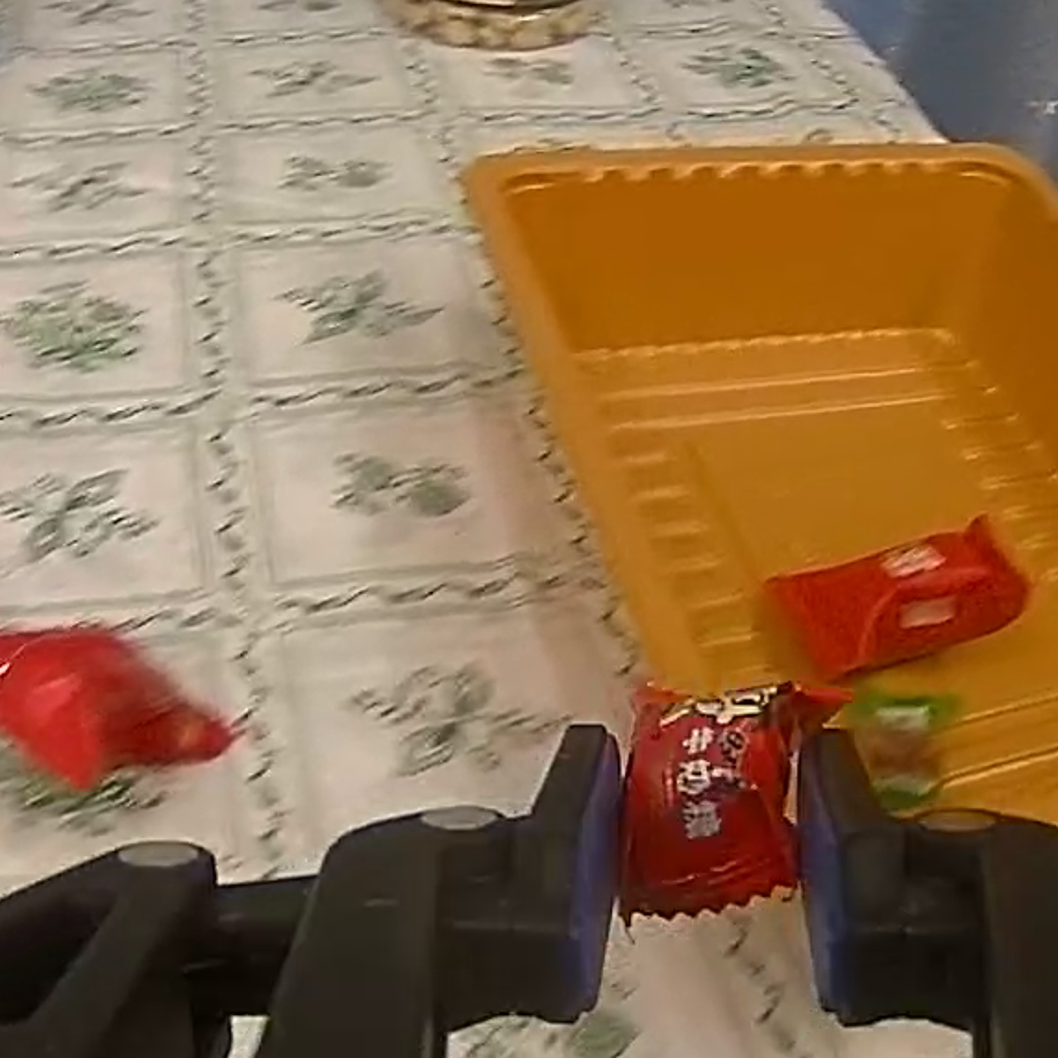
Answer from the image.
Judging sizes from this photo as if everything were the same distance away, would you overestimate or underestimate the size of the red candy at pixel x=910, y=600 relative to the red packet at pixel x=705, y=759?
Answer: Underestimate
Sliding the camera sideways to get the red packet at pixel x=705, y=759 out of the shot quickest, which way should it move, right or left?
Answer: Left
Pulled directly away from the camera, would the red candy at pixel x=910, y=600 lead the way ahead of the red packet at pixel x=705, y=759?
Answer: Yes
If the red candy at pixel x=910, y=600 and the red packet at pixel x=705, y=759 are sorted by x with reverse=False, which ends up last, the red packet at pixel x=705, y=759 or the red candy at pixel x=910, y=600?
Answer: The red candy
